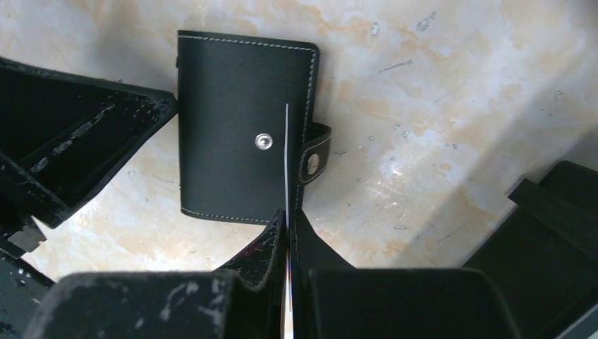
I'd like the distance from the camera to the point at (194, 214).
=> 19.2 cm, roughly.
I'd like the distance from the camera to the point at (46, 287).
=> 24.4 cm, roughly.
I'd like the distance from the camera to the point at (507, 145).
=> 16.7 cm, roughly.
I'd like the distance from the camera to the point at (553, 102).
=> 15.7 cm, roughly.
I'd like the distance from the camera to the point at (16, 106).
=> 11.7 cm, roughly.
